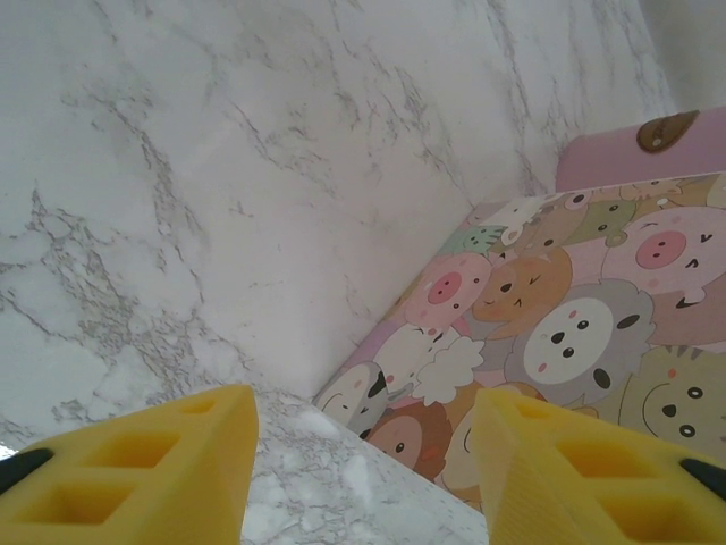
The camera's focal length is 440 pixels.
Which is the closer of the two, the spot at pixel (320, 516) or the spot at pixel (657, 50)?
spot at pixel (320, 516)

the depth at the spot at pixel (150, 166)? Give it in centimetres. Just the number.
23.0

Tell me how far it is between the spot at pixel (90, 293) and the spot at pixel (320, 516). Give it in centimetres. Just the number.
20.4

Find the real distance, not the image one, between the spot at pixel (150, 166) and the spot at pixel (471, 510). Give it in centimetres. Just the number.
22.3

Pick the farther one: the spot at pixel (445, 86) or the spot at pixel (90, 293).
spot at pixel (445, 86)

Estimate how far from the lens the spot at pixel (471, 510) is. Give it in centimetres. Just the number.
17.7

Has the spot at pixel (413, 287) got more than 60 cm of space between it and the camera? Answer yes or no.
no

